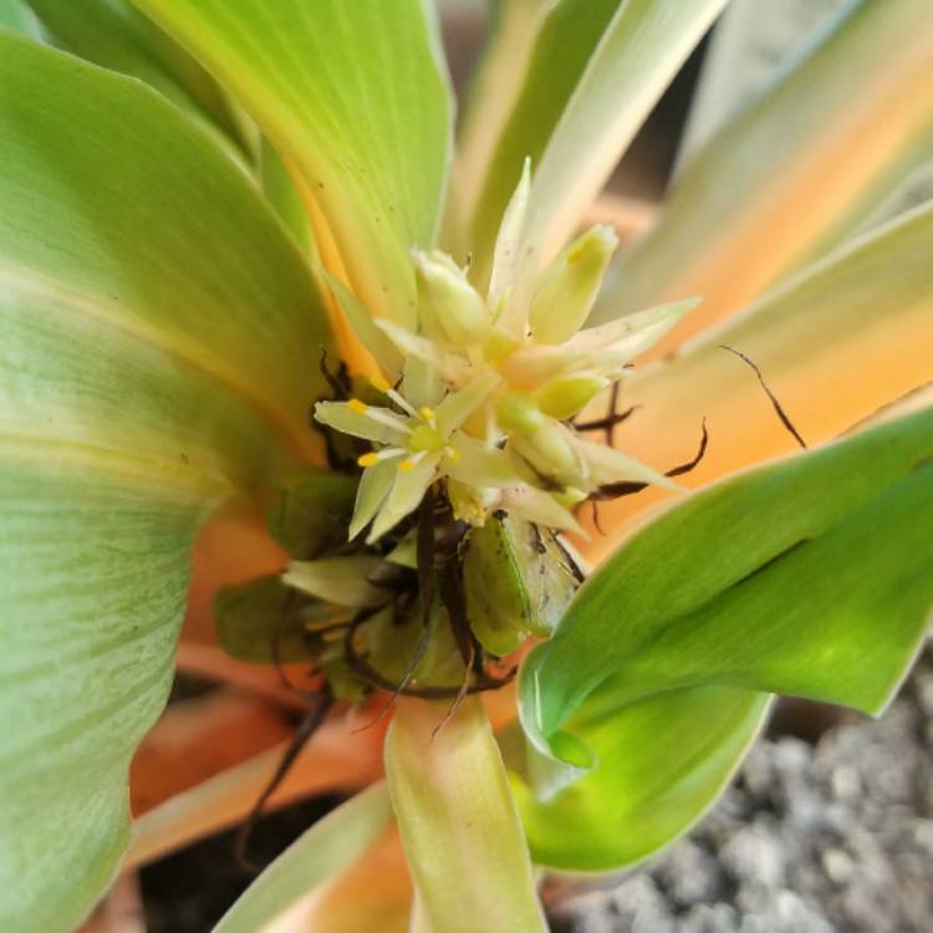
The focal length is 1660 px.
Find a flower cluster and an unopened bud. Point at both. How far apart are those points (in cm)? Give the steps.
Flower cluster: pixel (498, 389), depth ≈ 14.4 cm
Unopened bud: pixel (571, 286), depth ≈ 14.4 cm
Gap across the image ≈ 1.1 cm
Depth gap = 14.4 − 14.4 = 0.0 cm
Total distance = √(gap across the image² + depth gap²) = √(1.1² + 0.0²) = 1.1 cm
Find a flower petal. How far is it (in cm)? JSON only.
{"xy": [404, 495], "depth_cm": 14.4}
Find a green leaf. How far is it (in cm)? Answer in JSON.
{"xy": [638, 775], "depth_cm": 17.0}
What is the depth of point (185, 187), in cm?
15.4
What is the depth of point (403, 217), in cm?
16.0
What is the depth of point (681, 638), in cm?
14.2
